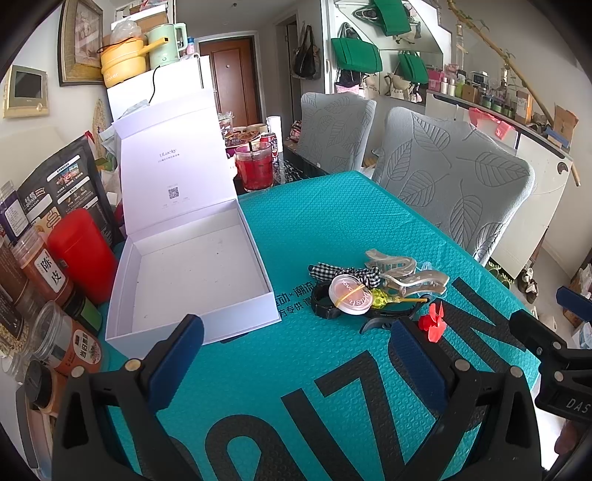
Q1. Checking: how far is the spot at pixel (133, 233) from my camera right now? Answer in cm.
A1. 33.7

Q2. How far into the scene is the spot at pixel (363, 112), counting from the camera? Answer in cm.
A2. 67.0

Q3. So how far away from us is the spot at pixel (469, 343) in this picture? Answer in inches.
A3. 8.3

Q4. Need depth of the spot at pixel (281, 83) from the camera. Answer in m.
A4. 2.554

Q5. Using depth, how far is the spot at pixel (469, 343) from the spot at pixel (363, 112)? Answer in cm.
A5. 76.1

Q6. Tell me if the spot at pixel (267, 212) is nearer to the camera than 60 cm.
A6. Yes

